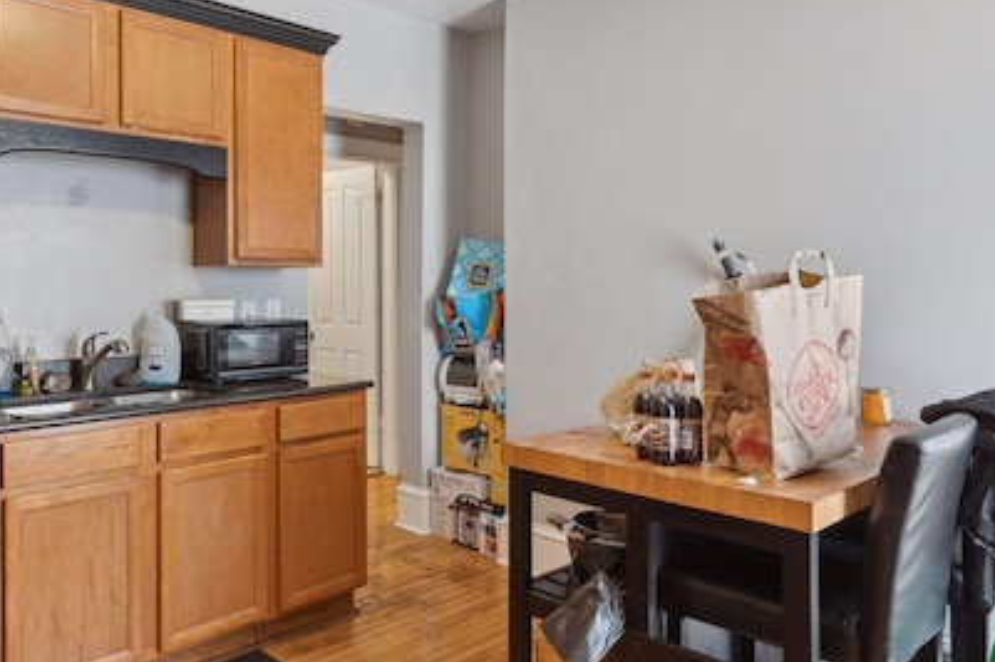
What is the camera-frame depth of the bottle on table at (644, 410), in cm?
199.9
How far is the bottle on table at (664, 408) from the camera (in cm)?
188.5
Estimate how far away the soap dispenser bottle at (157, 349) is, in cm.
321.1
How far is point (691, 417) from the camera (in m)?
1.878
